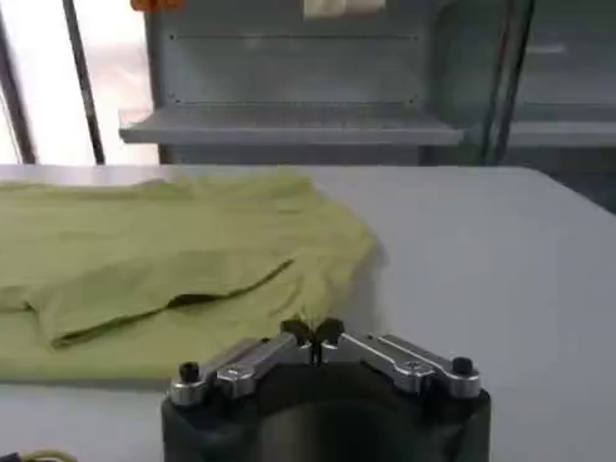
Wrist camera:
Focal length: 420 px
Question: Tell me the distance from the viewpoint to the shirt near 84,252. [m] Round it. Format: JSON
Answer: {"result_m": 0.34}

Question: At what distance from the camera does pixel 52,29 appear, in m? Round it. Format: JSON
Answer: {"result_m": 1.55}

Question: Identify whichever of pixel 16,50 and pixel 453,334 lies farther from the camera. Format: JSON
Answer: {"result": "pixel 16,50"}

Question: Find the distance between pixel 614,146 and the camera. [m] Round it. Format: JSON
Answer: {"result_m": 1.13}

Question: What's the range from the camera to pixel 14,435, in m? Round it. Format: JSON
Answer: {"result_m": 0.18}

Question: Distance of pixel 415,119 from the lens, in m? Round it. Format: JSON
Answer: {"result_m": 1.21}

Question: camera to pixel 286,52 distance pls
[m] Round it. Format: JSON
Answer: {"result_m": 1.35}

